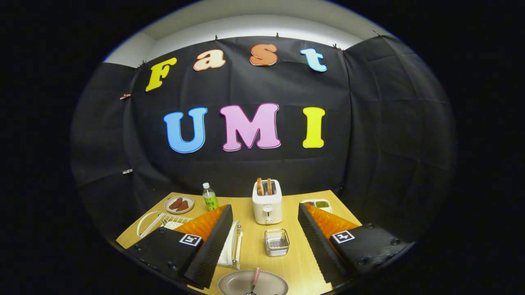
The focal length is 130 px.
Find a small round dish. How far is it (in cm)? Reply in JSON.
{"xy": [179, 204], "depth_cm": 63.9}
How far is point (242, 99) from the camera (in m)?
0.745
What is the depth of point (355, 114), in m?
0.792
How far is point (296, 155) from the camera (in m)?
0.861
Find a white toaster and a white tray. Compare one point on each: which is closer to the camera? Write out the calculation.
White toaster: at (267, 202), depth ≈ 49.2 cm
White tray: at (318, 203), depth ≈ 62.8 cm
Comparison: 49.2 < 62.8
Closer to the camera: white toaster
